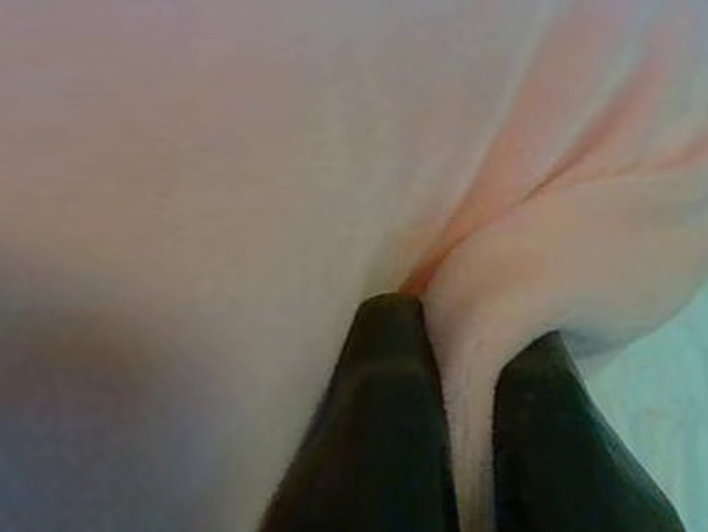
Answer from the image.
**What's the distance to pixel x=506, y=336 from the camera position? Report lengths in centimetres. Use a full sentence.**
The distance between the lens and pixel x=506, y=336 is 7.4 centimetres.

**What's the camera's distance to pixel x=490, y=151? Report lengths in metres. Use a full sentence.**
The range from the camera to pixel x=490, y=151 is 0.095 metres.

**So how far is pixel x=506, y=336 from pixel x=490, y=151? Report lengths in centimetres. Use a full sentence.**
The distance from pixel x=506, y=336 to pixel x=490, y=151 is 3.0 centimetres.

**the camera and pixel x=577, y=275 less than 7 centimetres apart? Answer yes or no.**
no

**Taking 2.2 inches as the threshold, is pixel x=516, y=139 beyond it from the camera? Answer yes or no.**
yes

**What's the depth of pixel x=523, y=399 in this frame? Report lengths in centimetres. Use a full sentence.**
Looking through the camera, pixel x=523, y=399 is about 6.7 centimetres away.

